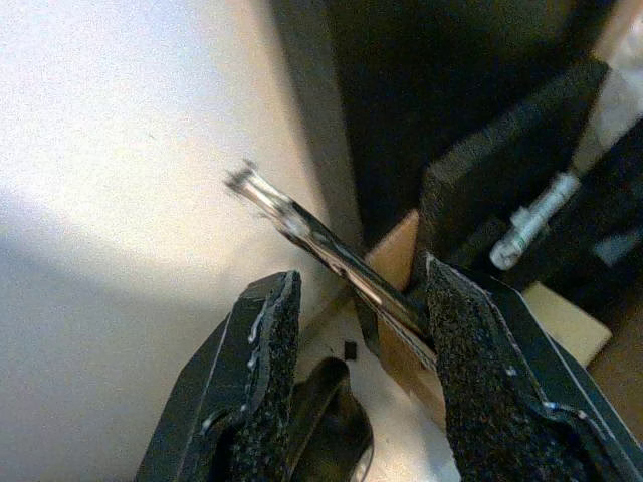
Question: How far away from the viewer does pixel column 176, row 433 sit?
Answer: Somewhere near 0.062 metres.

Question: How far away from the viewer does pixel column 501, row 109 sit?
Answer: Somewhere near 0.329 metres.

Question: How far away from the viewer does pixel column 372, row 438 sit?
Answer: Somewhere near 0.632 metres.

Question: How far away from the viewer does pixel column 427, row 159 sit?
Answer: Somewhere near 0.299 metres.

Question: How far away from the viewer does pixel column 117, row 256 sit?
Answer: Somewhere near 0.327 metres.

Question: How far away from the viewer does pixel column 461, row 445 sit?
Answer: Somewhere near 0.083 metres.

